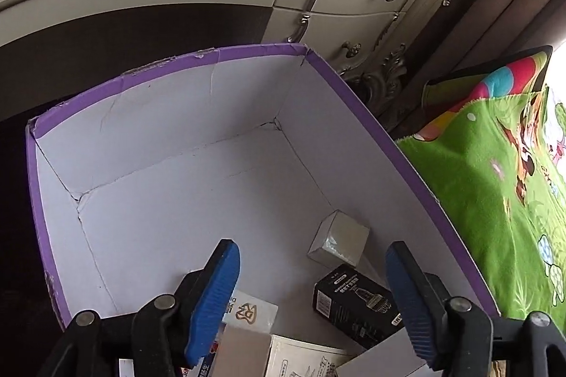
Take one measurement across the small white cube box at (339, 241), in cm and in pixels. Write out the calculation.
Real size ≈ 5.1 cm
Edges: (328, 267), (350, 217)
Apparent size = sqrt((350 - 328)^2 + (267 - 217)^2) = 55 px
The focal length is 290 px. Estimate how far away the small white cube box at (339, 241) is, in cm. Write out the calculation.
Depth = focal length * real size / apparent size = 290 * 5.1 / 55 = 26.9 cm
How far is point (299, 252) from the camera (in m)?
0.27
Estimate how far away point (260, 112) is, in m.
0.30
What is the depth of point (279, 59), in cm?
24.4
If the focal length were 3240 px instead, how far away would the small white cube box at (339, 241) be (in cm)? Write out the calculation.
Depth = focal length * real size / apparent size = 3240 * 5.1 / 55 = 300.4 cm
